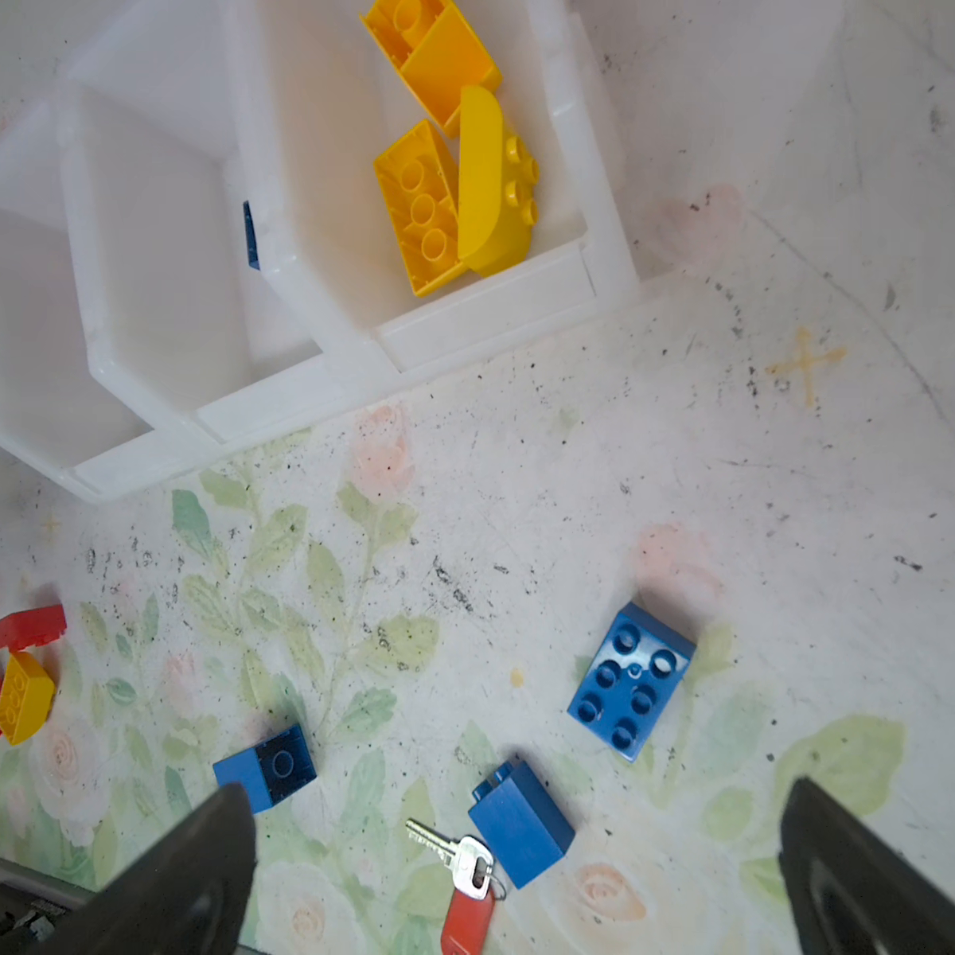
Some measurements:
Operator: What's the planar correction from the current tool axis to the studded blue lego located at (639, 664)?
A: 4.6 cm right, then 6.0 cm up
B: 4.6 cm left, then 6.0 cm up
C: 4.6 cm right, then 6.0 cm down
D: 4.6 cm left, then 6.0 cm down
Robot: C
